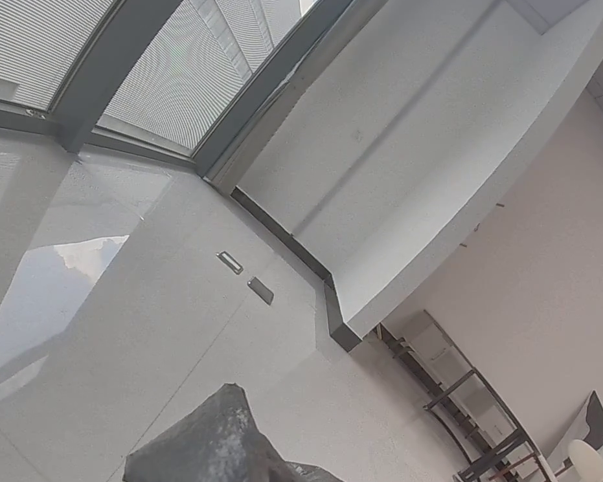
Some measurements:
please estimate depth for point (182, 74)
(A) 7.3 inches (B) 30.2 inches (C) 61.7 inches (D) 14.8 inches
C
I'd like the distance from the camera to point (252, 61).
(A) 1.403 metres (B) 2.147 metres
B
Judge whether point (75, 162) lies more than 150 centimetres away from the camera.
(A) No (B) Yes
A
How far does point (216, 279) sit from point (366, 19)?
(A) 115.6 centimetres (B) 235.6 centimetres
B
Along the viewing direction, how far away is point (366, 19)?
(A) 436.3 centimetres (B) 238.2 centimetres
B
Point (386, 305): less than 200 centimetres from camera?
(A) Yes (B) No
A
